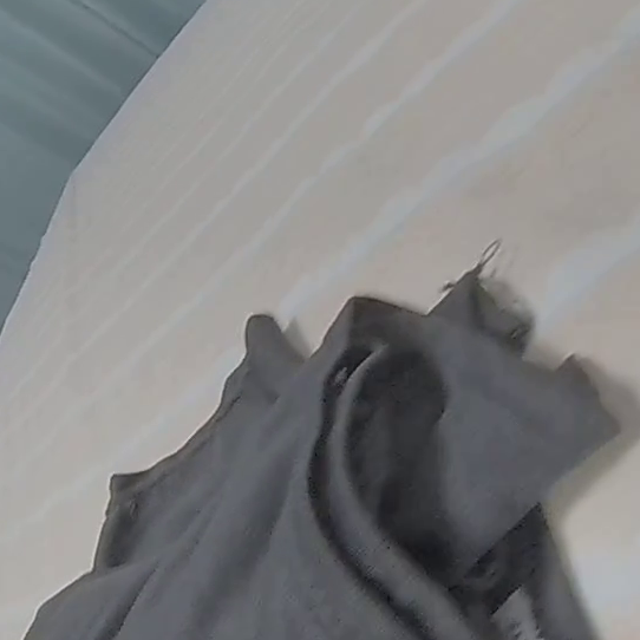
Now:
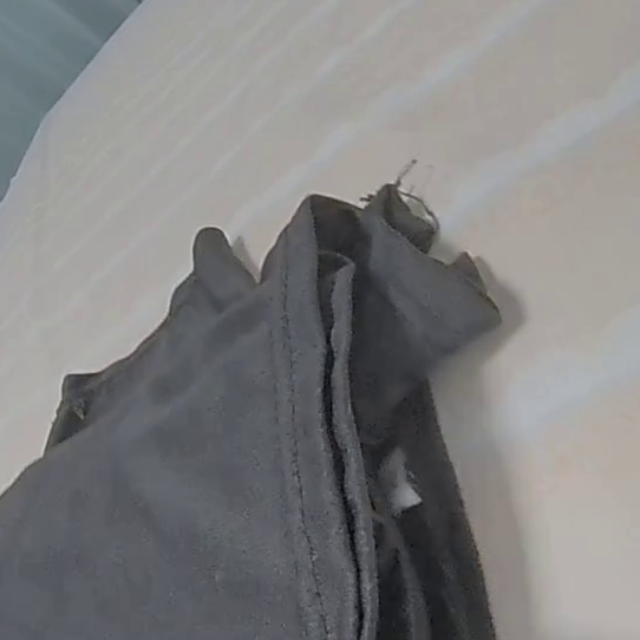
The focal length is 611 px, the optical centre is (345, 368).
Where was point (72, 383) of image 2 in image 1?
[119, 483]
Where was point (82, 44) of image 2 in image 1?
[105, 96]
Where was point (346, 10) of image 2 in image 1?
[387, 60]
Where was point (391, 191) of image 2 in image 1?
[474, 278]
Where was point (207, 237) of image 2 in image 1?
[257, 325]
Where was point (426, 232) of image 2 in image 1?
[519, 327]
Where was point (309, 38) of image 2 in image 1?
[349, 92]
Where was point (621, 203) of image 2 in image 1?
out of view
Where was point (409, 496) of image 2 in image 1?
out of view
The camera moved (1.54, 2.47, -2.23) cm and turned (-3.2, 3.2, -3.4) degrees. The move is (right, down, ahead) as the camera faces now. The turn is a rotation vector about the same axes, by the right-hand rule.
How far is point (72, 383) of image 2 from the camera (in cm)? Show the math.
Match in image 1: (119, 483)
Lens distortion: too large to triangulate
Depth by eye ≈ 29.0 cm
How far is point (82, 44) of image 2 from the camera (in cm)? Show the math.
Match in image 1: (105, 96)
Lens distortion: too large to triangulate
Depth by eye ≈ 156.2 cm
